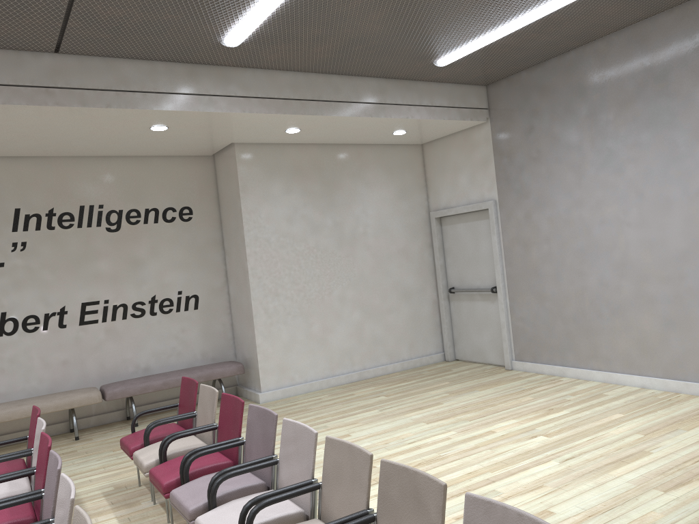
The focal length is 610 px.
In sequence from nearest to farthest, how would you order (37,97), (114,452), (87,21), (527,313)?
(87,21) < (37,97) < (114,452) < (527,313)

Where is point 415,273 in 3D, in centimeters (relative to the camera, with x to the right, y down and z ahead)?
(104, 17, 958)

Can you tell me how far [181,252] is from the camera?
28.0ft

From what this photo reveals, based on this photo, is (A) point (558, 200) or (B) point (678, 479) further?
(A) point (558, 200)

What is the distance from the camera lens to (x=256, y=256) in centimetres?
821

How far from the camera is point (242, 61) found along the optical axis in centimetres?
639

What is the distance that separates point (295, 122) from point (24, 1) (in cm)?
327

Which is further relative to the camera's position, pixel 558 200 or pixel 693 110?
pixel 558 200

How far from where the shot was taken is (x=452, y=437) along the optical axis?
5784 mm

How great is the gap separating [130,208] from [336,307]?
3161mm

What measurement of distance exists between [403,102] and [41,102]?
4.16m

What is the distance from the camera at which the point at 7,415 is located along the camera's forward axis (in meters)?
6.86

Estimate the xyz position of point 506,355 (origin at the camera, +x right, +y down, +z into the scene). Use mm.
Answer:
(2218, 1306, 8534)

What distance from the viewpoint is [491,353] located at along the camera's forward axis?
8966 mm

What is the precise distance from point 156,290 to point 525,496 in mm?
5770

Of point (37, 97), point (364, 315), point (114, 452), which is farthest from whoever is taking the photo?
point (364, 315)

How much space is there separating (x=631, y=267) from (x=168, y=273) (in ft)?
19.4

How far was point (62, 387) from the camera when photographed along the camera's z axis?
768cm

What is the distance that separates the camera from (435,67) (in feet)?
24.1

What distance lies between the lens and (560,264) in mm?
7674

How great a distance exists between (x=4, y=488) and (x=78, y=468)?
205cm

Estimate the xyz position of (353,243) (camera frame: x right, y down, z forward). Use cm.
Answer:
(7, -29, 903)
